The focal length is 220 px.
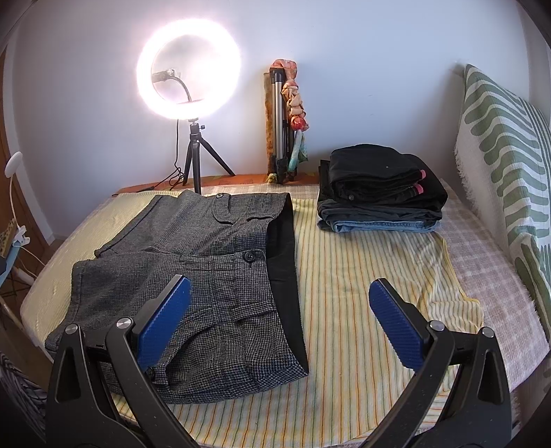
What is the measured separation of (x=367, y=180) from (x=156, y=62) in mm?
542

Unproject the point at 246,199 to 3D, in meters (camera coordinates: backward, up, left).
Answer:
(-0.450, 0.052, 0.060)

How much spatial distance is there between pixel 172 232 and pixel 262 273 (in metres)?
0.198

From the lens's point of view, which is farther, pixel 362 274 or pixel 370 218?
pixel 370 218

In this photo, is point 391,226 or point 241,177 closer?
point 391,226

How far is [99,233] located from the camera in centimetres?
43.1

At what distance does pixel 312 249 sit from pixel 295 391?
0.222m

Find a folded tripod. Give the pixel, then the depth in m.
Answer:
(280,125), 0.469 m

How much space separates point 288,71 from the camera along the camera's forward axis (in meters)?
0.405

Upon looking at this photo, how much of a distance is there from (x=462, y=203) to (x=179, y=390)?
0.689 meters

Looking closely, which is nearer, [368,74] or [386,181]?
[386,181]

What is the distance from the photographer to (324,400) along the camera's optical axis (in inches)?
6.41

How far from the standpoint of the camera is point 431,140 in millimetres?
495

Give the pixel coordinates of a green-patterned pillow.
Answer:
(504, 164)

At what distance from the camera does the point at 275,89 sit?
44.5cm

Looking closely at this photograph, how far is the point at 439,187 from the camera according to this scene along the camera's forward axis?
29.4 centimetres

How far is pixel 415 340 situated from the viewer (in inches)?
2.27

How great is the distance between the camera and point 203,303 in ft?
0.862

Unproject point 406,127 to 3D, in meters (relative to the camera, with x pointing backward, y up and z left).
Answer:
(-0.489, 0.274, -0.375)
